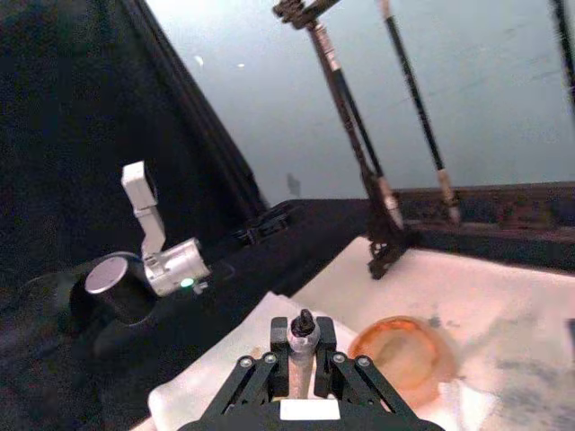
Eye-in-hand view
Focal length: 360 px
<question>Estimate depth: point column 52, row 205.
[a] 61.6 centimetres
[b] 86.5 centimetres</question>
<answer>[b]</answer>
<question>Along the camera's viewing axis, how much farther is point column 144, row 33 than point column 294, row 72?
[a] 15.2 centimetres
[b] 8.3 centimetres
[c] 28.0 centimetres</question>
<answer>[c]</answer>
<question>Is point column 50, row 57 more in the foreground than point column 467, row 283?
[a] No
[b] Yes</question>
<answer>[a]</answer>
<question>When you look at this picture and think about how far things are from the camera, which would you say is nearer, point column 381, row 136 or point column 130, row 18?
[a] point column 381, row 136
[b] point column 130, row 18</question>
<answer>[a]</answer>
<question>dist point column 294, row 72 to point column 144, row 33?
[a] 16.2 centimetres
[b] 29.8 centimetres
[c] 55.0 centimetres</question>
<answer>[c]</answer>
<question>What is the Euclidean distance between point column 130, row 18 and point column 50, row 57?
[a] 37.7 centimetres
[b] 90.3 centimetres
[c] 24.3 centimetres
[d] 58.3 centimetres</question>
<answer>[c]</answer>
